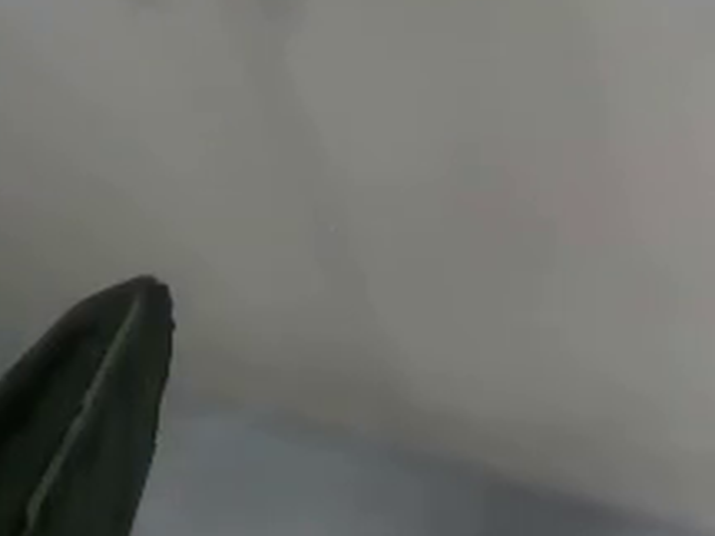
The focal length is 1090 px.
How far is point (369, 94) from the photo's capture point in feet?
1.901

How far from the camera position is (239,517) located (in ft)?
3.063

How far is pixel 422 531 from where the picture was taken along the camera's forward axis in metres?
0.878

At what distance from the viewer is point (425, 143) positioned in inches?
23.18

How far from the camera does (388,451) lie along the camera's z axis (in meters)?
0.930

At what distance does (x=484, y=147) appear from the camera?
57.2 centimetres

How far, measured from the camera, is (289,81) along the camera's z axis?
60.0cm
